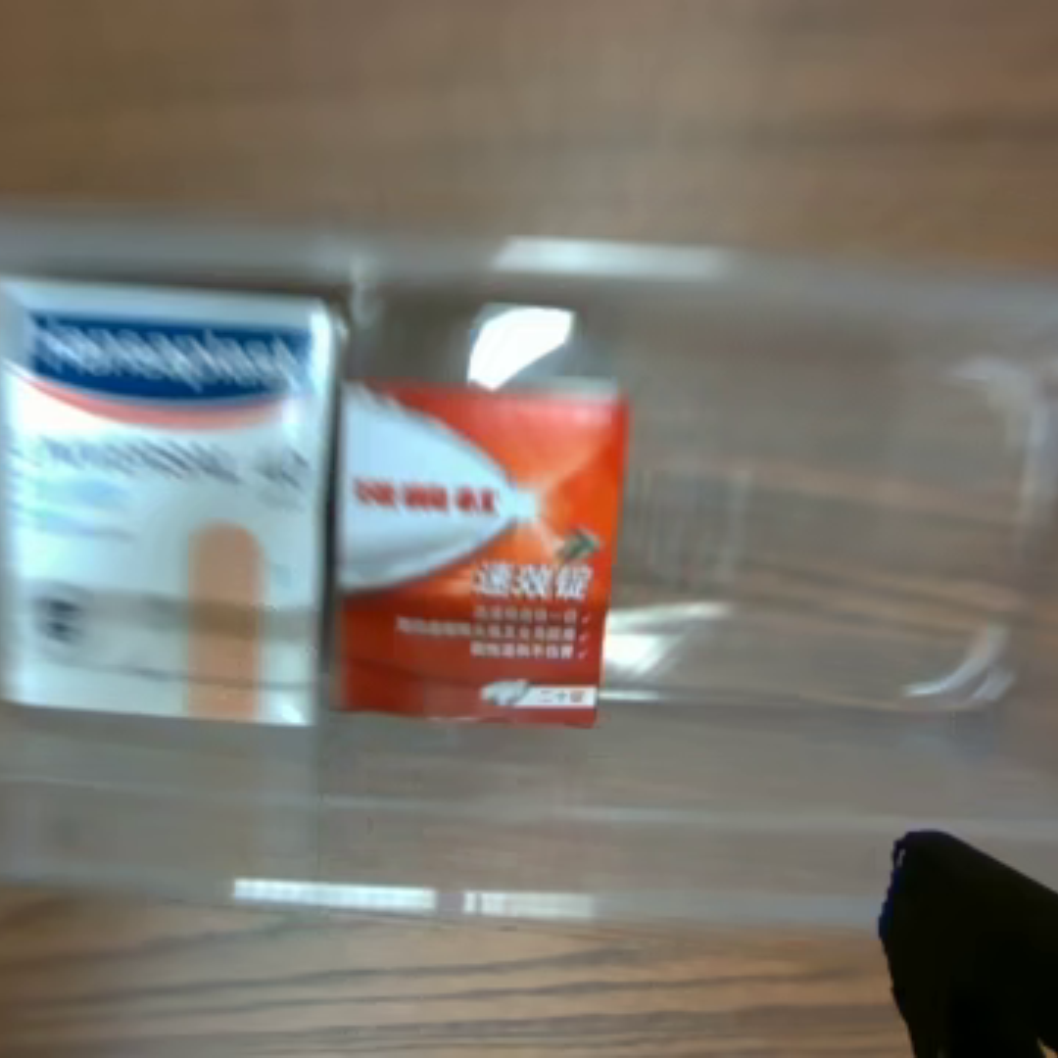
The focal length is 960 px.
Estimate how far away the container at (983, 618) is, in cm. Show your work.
Physical span: about 18.7 cm
Edge pixels: (530, 916), (571, 241)
Span in pixels = sqrt((571 - 530)^2 + (916 - 241)^2) = 676 px
Depth = focal length * physical span / span in pixels = 960 * 18.7 / 676 = 26.6 cm
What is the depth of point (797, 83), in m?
0.21
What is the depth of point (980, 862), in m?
0.08
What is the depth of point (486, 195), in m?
0.22
